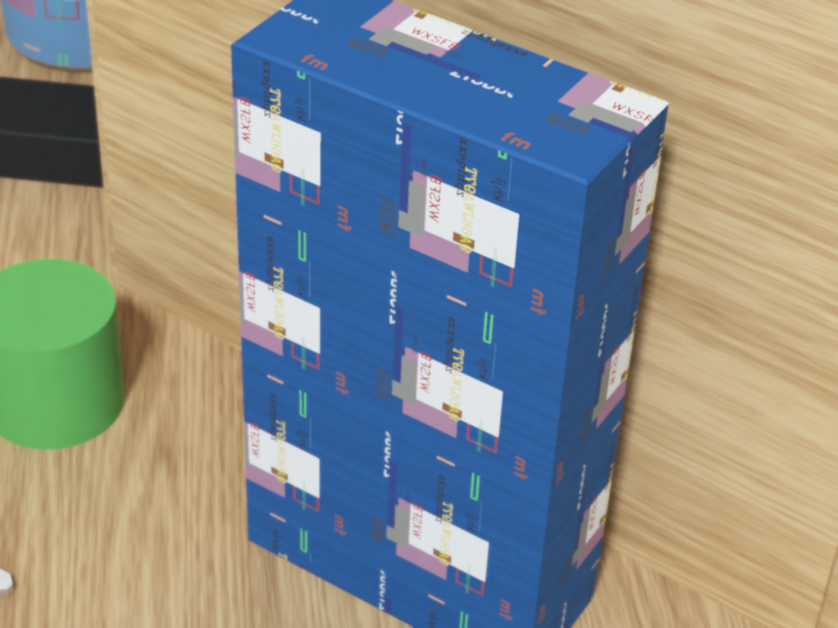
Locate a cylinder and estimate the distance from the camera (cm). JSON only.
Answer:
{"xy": [57, 354], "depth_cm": 53.2}

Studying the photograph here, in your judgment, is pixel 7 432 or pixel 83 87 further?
pixel 83 87

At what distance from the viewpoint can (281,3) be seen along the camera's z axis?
1.627 feet

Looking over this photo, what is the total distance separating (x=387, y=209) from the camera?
1.379 feet

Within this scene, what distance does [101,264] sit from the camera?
0.624 metres

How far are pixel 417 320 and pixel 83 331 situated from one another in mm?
142

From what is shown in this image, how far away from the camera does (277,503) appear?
51.0cm

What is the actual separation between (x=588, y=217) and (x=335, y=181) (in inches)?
2.61

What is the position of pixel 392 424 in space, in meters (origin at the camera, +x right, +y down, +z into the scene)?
(-0.007, 0.028, 0.463)

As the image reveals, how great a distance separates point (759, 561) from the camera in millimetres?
499

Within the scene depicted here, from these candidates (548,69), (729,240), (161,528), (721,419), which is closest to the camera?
(548,69)

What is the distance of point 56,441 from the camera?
554mm

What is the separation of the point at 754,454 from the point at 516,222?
11.8 cm

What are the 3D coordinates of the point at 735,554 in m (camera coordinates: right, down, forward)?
(0.088, 0.067, 0.503)

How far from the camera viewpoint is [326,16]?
0.429 metres

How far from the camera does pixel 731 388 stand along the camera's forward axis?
0.471 m

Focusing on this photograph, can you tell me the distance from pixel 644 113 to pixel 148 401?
230 mm

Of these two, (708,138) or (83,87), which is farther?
(83,87)
